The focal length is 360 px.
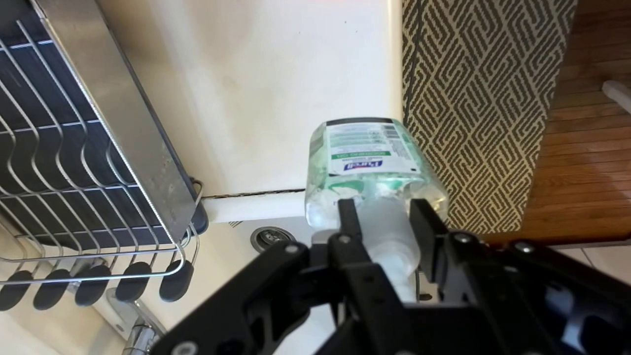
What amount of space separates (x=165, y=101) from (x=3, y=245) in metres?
0.327

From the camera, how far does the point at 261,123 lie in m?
0.450

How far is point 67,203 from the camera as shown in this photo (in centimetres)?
47.4

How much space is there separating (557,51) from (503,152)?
45.4 cm

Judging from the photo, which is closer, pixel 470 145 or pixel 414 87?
pixel 414 87

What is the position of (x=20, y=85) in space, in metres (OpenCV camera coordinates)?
(-0.307, -0.097, 0.374)

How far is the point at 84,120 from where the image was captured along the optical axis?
396 millimetres

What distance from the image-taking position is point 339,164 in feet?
0.587

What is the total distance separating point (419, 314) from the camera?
9.2 cm

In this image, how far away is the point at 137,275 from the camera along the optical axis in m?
0.453

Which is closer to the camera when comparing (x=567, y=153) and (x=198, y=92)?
(x=198, y=92)

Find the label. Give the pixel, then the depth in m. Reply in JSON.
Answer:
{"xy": [370, 138], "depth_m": 0.200}

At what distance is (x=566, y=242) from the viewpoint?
1969mm

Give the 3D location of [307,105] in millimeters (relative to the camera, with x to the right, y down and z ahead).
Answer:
(-12, -89, 431)

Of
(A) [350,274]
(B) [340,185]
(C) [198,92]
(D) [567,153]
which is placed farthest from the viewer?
(D) [567,153]

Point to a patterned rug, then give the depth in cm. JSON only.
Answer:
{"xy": [493, 109], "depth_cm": 146.3}

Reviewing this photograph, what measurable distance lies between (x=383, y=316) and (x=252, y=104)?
384 mm

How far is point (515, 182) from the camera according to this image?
1.703m

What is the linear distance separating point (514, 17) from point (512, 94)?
30.6 cm
